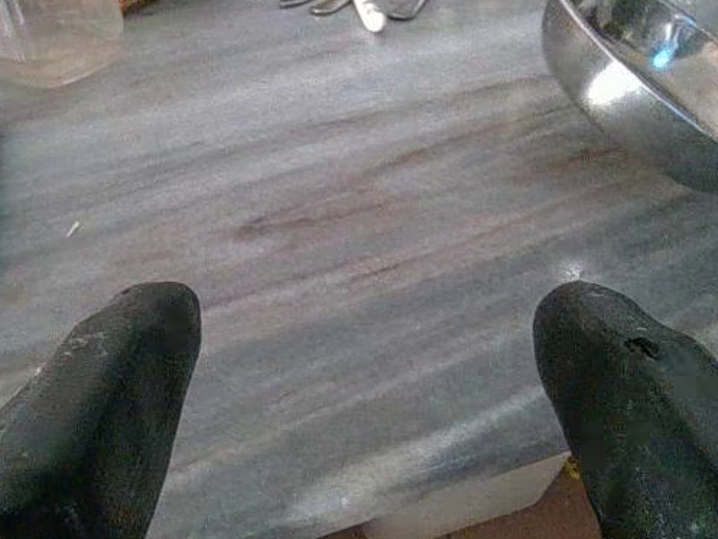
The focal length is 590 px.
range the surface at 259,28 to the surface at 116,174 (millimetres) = 185
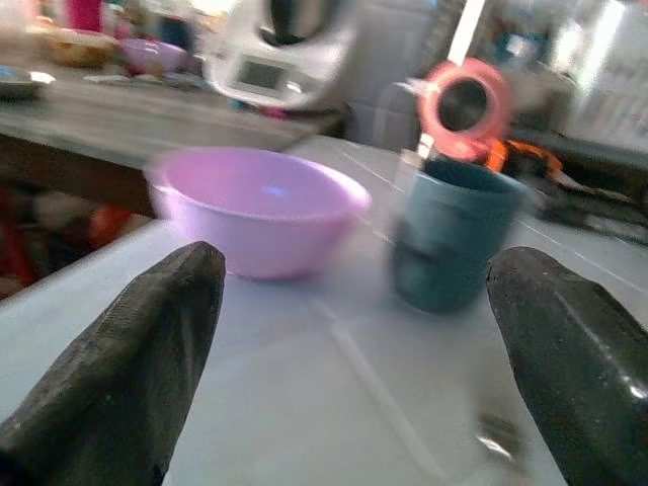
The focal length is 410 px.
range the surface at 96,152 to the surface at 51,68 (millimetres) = 535
